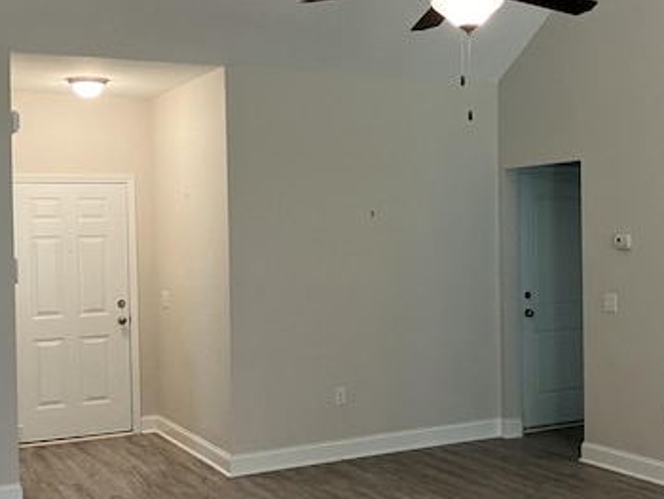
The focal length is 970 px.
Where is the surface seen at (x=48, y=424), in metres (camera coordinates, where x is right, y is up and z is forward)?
(-2.14, -1.32, 7.61)

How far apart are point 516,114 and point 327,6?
179cm

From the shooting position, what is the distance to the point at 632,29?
5.87m

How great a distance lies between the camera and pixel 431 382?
7.05 meters

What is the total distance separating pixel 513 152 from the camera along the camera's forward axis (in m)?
7.07

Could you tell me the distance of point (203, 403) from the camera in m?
6.91

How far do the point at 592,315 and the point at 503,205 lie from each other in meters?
1.28

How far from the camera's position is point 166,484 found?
627 cm

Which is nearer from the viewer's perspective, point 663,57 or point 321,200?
point 663,57

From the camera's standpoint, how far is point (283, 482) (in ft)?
20.3

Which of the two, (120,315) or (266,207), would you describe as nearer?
(266,207)

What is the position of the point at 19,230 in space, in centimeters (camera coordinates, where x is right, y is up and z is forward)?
(-232, 14, 750)

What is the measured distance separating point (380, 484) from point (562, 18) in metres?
3.29

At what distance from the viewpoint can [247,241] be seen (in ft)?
21.1

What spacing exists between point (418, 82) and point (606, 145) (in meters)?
1.55

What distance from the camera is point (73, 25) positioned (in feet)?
19.0

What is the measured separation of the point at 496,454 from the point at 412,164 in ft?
7.02

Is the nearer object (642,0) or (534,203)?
(642,0)

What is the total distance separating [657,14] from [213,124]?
2942mm

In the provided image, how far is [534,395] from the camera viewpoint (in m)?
7.37

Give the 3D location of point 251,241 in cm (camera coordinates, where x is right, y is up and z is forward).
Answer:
(-52, 5, 645)
